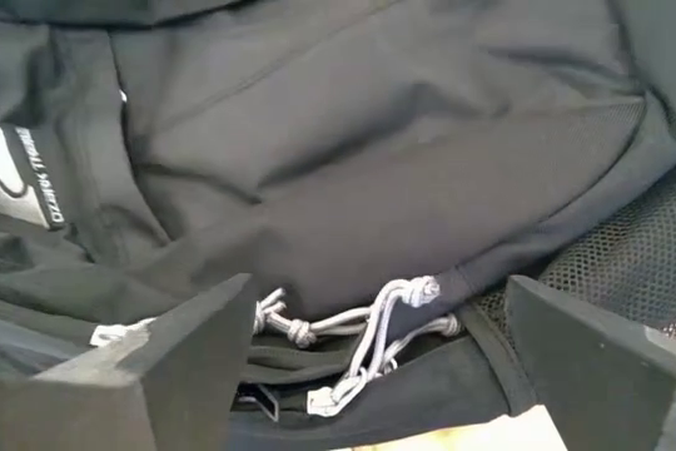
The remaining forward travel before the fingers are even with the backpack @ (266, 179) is 10 cm.
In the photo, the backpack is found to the left of the gripper.
